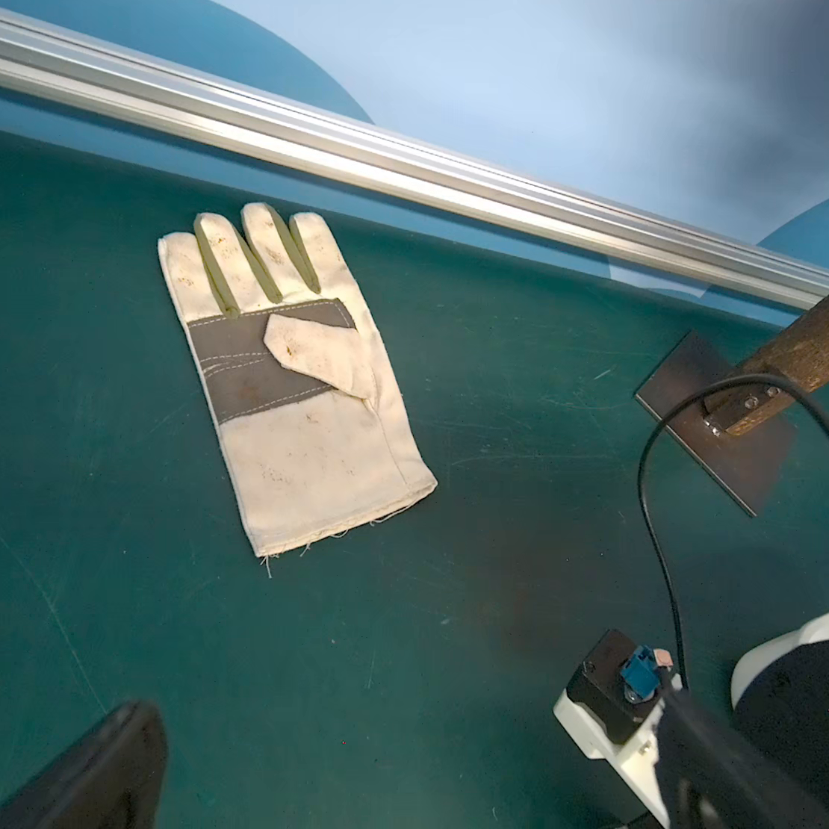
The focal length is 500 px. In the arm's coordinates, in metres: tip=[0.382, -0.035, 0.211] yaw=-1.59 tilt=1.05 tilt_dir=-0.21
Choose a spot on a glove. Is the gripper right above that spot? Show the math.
Glove: pixel (299, 382)
Going straight down, the gripper lands at: (286, 728)
Gap right in the picture ≈ -0.016 m, after correcting for the viewing angle (in raw pixels, the point is right of the landing spot)
Gap up in the picture ≈ 0.189 m
Picture right, in the arm's axes = (cos(yaw), sin(yaw)) = (cos(-1.59), sin(-1.59)) = (-0.019, -1.000)
Picture up, in the arm's axes = (-sin(yaw), cos(yaw)) = (1.000, -0.019)
Move = gap right · picture right + gap up · picture up = -0.016 · (-0.019, -1.000) + 0.189 · (1.000, -0.019) = (0.189, 0.012) m
Target = tip + move = (0.382, -0.035) + (0.189, 0.012) = (0.571, -0.023) m
Distance to move = √(0.189² + 0.012²) = 0.189 m
Lined up (within 0.02 m)? 0.189 ≥ 0.02, so no
